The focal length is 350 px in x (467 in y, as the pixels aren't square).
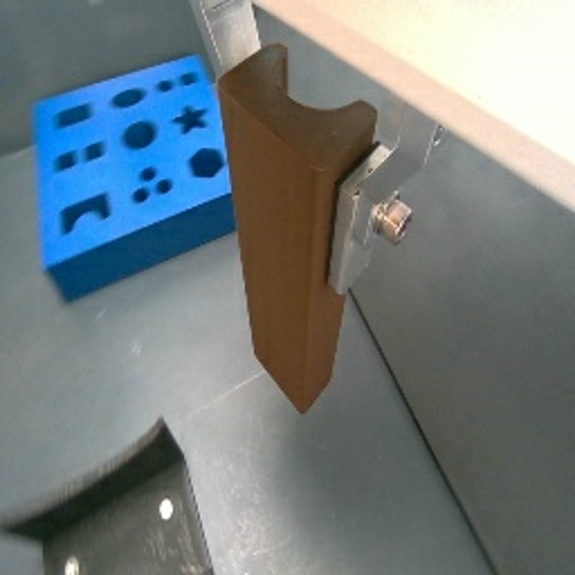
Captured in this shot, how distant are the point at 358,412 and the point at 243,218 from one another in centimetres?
24.0

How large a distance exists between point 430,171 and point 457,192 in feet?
0.103

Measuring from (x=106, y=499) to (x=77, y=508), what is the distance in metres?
0.022

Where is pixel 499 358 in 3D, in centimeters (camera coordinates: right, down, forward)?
(18.0, 4.4, 28.6)

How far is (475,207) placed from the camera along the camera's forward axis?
310 mm

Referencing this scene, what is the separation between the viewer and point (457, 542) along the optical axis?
29.1 centimetres

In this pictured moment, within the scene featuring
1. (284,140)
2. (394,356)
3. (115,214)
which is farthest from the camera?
(115,214)

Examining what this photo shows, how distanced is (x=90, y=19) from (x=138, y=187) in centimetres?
22.6

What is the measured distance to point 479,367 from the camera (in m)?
0.296

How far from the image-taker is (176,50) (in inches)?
20.90

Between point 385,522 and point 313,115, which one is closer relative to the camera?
point 313,115

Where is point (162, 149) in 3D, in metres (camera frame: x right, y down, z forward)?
(-0.144, -0.127, 0.426)

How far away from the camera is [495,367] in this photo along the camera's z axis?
28.8 centimetres

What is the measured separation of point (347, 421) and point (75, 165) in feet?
1.242

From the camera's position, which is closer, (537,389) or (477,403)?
(537,389)

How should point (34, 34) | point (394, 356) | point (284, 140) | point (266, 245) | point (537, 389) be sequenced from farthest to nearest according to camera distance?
1. point (34, 34)
2. point (394, 356)
3. point (537, 389)
4. point (266, 245)
5. point (284, 140)

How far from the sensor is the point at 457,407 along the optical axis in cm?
30.5

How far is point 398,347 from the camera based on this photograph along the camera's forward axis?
1.137ft

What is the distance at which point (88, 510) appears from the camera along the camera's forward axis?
0.283m

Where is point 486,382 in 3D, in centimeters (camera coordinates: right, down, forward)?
(17.2, 6.0, 29.1)

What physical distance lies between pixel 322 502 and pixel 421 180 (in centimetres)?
24.6

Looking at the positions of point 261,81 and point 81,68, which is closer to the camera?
point 261,81

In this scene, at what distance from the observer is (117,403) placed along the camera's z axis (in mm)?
341
